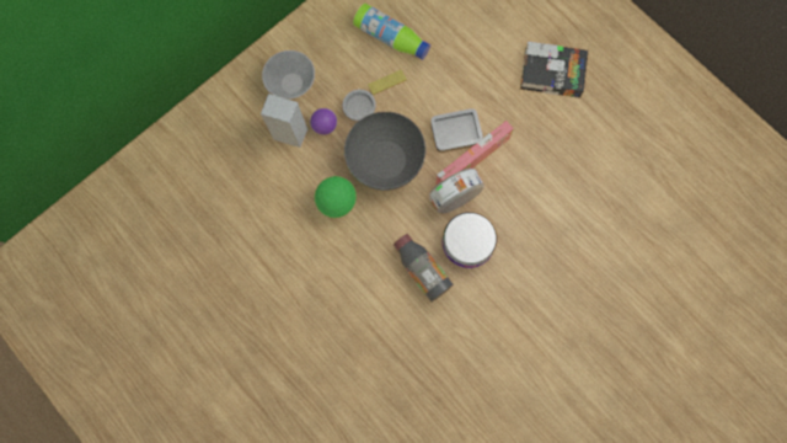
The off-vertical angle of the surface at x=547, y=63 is 90°.
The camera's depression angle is 76°.
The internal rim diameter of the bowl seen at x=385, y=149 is 12.7 cm.
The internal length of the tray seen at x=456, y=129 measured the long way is 6.5 cm.
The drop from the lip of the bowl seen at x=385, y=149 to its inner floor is 5.2 cm.
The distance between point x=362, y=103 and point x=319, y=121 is 9.0 cm.
